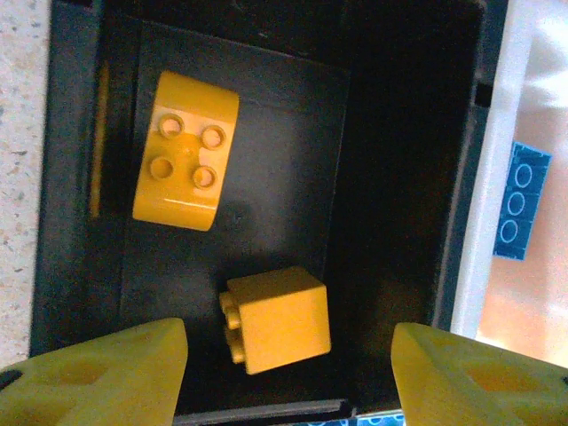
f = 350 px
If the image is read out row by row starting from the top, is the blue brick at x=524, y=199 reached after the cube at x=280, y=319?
No
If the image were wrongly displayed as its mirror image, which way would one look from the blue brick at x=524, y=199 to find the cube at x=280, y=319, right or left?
Right
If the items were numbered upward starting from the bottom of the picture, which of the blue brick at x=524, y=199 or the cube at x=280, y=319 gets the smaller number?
The cube
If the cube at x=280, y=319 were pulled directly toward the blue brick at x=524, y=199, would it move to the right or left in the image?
Right
